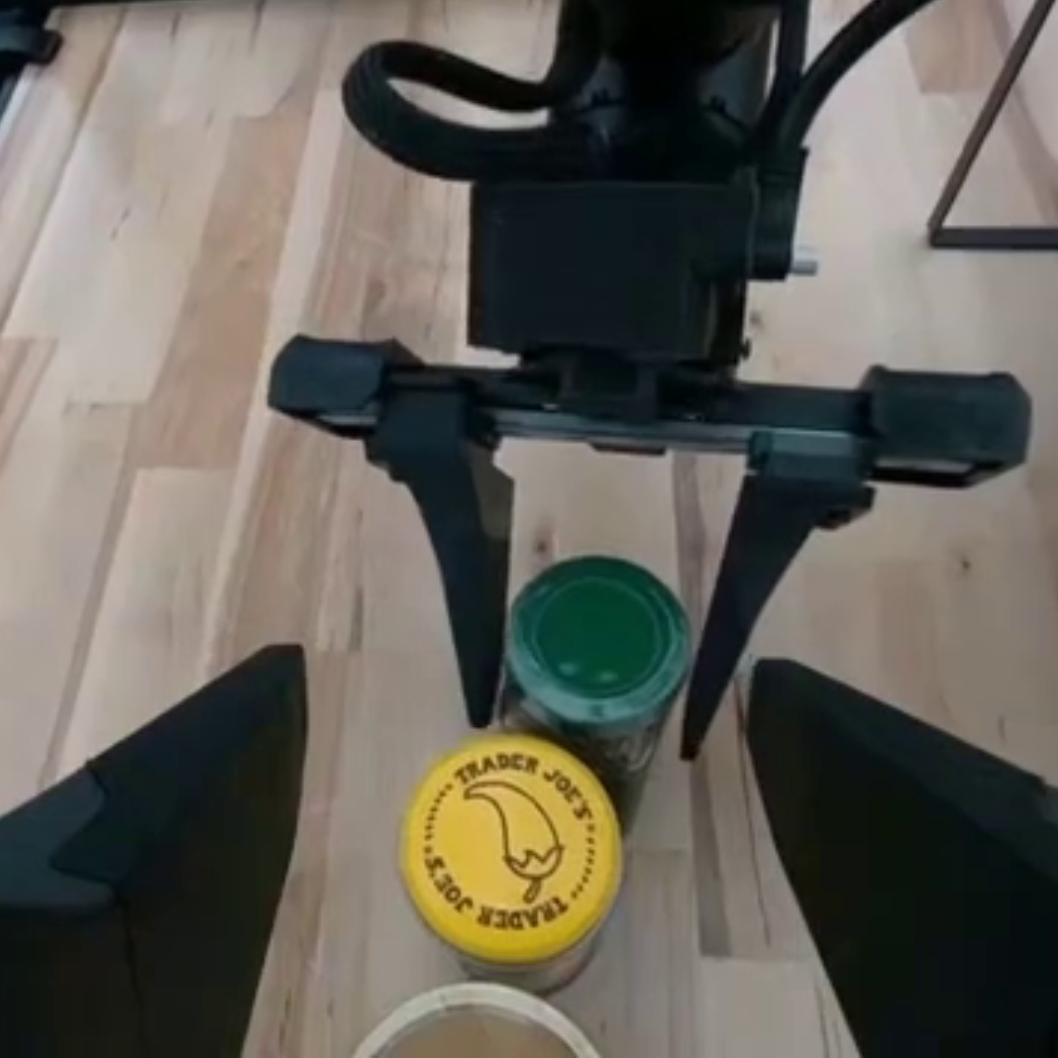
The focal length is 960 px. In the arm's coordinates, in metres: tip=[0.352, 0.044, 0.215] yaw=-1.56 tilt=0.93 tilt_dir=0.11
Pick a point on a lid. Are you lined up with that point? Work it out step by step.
Lid: at (509, 830)
Spot straight below the gripper: (561, 901)
Gap right in the image ≈ -0.011 m
Gap up in the image ≈ 0.015 m
Image right, in the arm's axes = (cos(yaw), sin(yaw)) = (cos(-1.56), sin(-1.56)) = (0.011, -1.000)
Image up, in the arm's axes = (-sin(yaw), cos(yaw)) = (1.000, 0.011)
Move = gap right × image right + gap up × image up = -0.011 × (0.011, -1.000) + 0.015 × (1.000, 0.011) = (0.015, 0.011) m
Goal = tip + move = (0.352, 0.044) + (0.015, 0.011) = (0.367, 0.055) m
Distance to move = √(0.015² + 0.011²) = 0.019 m
Lined up (within 0.02 m)? 0.019 < 0.02, so yes
